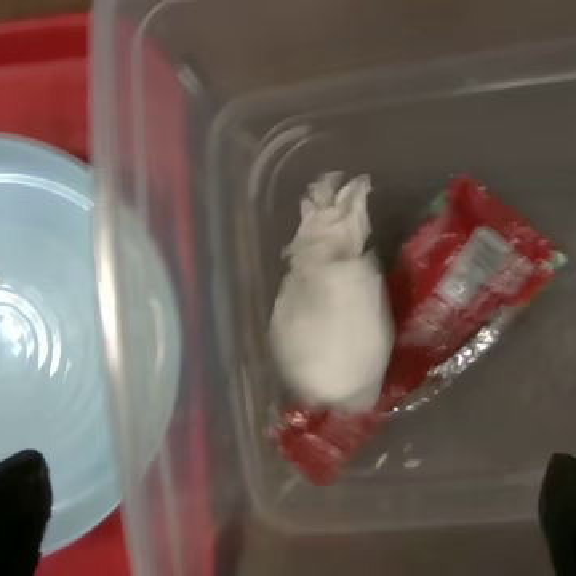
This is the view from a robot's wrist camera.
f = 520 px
Operator: Gripper's trailing side when heading for the red wrapper, camera view: right or left?
1) left
2) right
Robot: 1
Operator: Should someone behind the camera, looking the same way, grab the red wrapper with their left or right hand if they want to reach across their body?
1) left
2) right
Robot: 1
